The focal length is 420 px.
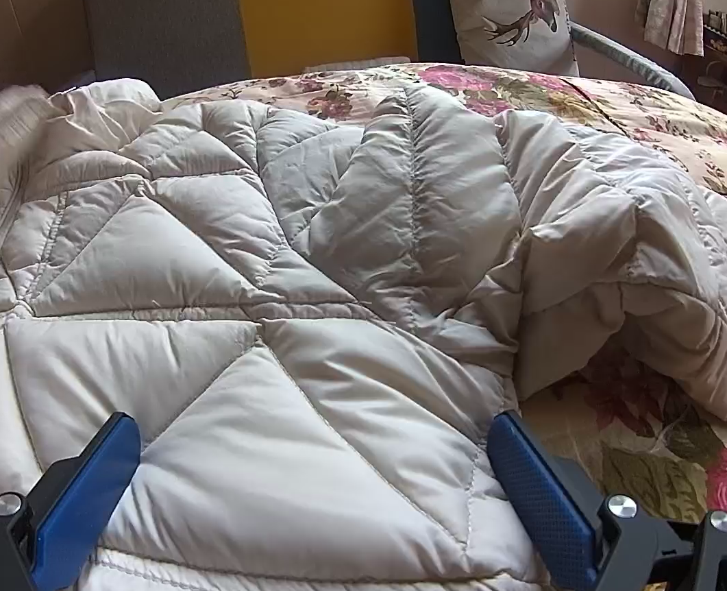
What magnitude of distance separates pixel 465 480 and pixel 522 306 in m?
0.06

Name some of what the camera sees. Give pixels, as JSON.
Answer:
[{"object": "floral bedspread", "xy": [722, 493]}]

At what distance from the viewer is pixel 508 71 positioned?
0.38m

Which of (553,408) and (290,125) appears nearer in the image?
(553,408)

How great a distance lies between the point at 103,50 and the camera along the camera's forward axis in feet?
2.60

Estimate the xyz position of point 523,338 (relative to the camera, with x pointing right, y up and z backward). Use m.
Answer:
(0.055, -0.014, -0.138)

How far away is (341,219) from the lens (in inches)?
6.64

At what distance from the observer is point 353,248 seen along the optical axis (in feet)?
0.53

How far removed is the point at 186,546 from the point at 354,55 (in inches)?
41.23

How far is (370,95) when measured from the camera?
0.33 m

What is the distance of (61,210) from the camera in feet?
0.61

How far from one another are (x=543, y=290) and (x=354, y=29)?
981 millimetres

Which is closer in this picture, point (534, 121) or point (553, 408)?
point (553, 408)

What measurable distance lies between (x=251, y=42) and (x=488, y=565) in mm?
1073

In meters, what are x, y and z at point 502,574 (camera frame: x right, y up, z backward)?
(0.036, -0.066, -0.081)

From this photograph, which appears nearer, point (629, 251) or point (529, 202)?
point (629, 251)

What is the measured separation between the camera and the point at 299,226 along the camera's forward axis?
0.18 m

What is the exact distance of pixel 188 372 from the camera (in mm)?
129
